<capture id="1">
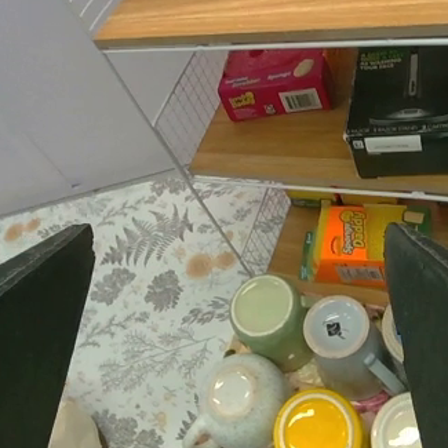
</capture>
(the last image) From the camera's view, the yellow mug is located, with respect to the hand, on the right.
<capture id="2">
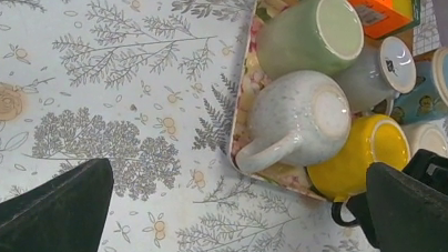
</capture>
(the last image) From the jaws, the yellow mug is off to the right as seen in the photo.
